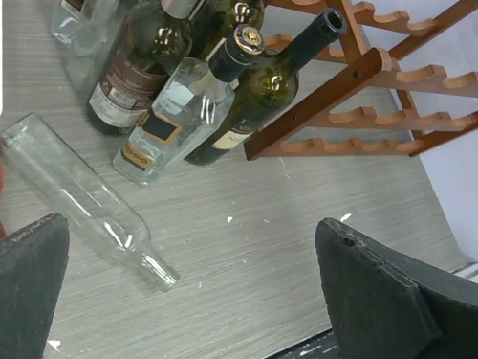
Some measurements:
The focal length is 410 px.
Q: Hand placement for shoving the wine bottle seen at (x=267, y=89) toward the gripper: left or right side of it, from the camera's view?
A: right
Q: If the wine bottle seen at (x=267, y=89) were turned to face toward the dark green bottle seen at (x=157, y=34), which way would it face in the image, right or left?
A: left
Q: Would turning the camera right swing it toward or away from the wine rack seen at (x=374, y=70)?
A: toward
